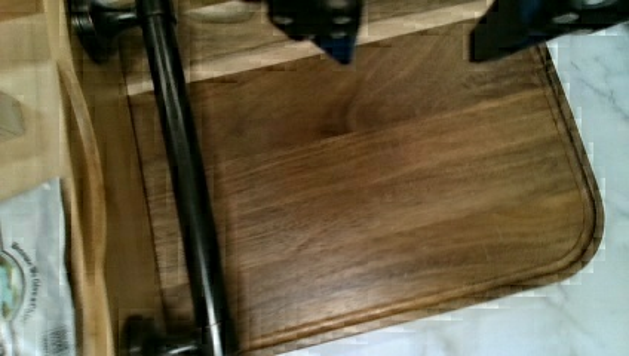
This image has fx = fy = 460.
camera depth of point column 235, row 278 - 348 mm
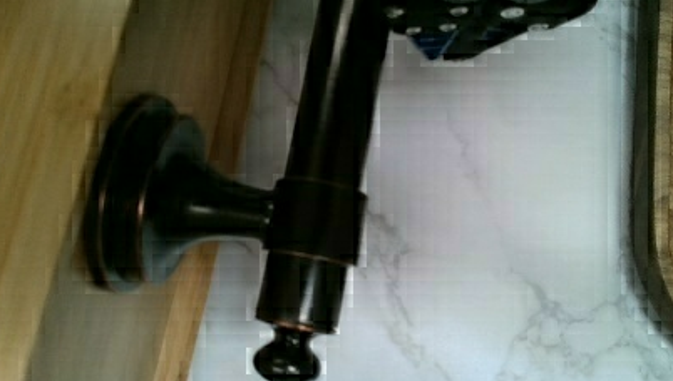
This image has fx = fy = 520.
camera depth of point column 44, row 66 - 96 mm
